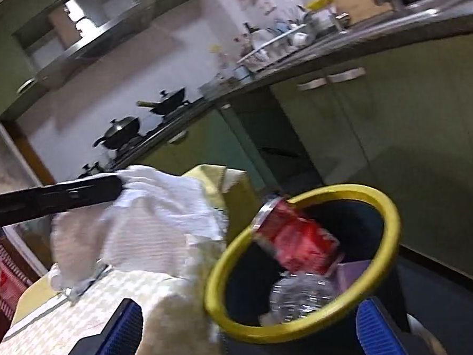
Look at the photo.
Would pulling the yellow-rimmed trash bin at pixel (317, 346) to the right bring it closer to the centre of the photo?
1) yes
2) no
2)
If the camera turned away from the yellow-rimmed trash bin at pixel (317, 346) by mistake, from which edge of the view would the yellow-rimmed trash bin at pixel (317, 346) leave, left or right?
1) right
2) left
1)
